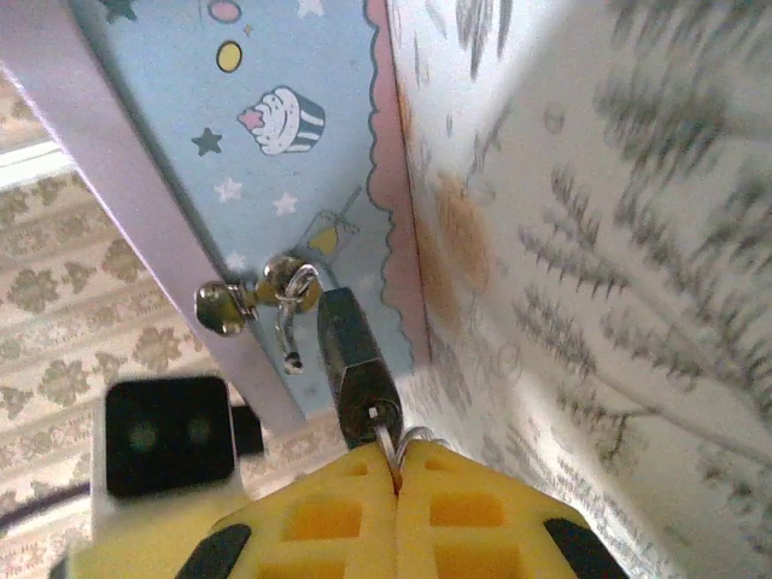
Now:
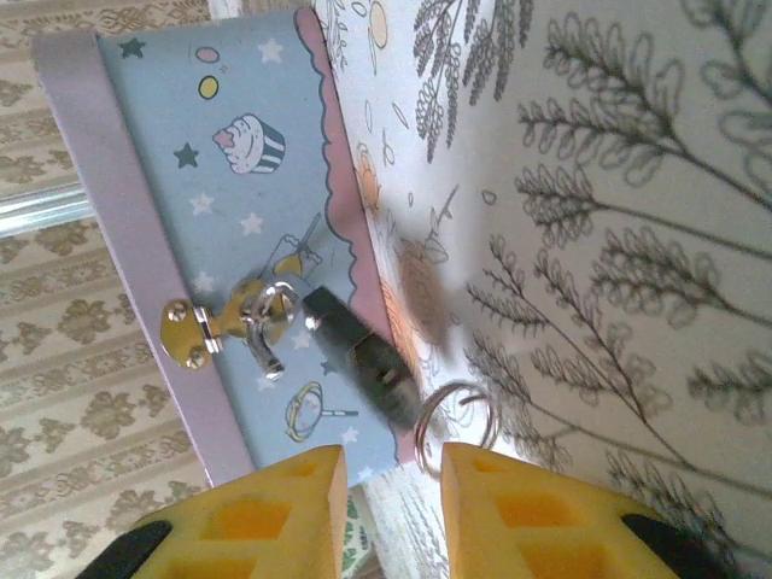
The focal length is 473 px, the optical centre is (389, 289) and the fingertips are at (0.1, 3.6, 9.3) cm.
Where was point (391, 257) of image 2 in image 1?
[428, 197]
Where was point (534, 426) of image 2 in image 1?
[599, 400]
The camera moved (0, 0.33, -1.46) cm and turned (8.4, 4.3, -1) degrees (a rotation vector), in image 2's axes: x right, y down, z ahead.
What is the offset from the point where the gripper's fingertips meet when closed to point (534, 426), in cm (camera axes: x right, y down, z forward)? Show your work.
In image 1: (599, 400)
Lens distortion: small
With the camera's turn undone = (599, 400) rotated by (-8.4, -4.3, 1) degrees = (564, 475)
Shift in y = 475 − 426 = 49 px
Pixels from centre = 475 − 289 = 186 px
Depth = (focal length × move down − pixels from centre × move ahead) / shift = (473 × 0.33 − 186 × (-1.46)) / 49 = (156.09 − (-271.56)) / 49 = 427.65 / 49 = 8.7 cm
Right of the camera = (x − centre x) × depth / focal length = (534 − 389) × 8.7 / 473 = 2.7 cm
Down from the camera = (y − centre y) × depth / focal length = (426 − 289) × 8.7 / 473 = 2.5 cm
From the fingertips = (right, down, depth) − fingertips = (2.7, 2.5, 8.7) − (0.1, 3.6, 9.3) = (2.6, -1.1, -0.6) cm
Is that point where the fingertips would close? maybe
